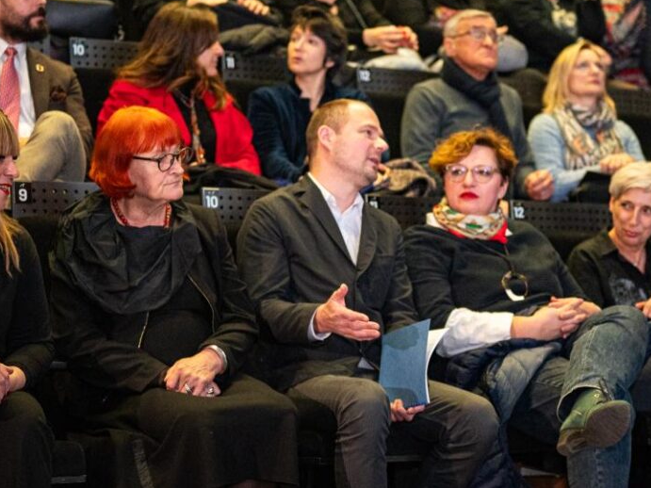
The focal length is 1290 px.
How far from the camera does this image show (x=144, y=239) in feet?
10.2

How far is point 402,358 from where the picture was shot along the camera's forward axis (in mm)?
3149

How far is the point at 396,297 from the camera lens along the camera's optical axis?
3480 mm

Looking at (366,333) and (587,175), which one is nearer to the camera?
(366,333)

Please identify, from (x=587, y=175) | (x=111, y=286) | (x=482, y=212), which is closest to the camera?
(x=111, y=286)

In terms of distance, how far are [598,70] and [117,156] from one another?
222 centimetres

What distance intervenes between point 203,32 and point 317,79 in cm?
45

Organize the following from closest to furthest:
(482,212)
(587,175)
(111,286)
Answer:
(111,286) < (482,212) < (587,175)

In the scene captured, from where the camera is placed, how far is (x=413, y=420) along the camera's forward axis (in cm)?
321

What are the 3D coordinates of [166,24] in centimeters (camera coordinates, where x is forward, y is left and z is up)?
(409, 51, 70)

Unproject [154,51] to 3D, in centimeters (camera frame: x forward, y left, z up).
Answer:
(408, 54, 61)

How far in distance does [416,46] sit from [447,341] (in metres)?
2.05

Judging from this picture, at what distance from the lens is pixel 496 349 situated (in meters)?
3.48

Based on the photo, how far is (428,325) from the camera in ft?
10.0

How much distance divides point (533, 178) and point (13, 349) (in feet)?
6.84

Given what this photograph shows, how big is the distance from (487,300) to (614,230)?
0.58m

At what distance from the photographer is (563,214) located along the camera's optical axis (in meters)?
4.26

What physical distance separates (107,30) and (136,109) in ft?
4.64

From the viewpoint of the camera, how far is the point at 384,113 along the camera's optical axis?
463 centimetres

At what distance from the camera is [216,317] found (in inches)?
126

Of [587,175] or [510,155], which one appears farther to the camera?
[587,175]

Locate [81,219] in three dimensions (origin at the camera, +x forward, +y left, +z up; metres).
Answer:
(3.12, 0.59, 0.06)

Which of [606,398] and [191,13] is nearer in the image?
[606,398]
